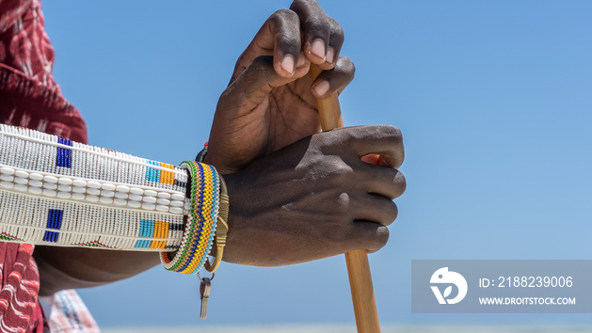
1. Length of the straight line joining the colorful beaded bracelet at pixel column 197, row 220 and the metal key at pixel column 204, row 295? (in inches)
The metal key at pixel column 204, row 295 lies at a distance from the colorful beaded bracelet at pixel column 197, row 220 of about 3.2 inches.
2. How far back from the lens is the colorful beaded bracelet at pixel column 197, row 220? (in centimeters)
From the lens, the colorful beaded bracelet at pixel column 197, row 220 is about 65.9 centimeters away.
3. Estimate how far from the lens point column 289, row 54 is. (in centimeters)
In this image, the depth of point column 289, row 54 is roughly 67.3 centimeters.
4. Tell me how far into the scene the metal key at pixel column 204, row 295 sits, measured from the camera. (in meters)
From the viewpoint of this photo, the metal key at pixel column 204, row 295 is 0.715 meters away.
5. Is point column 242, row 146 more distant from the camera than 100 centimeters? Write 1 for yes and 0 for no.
0
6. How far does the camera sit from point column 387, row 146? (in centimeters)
Looking through the camera, point column 387, row 146 is about 71.8 centimeters away.
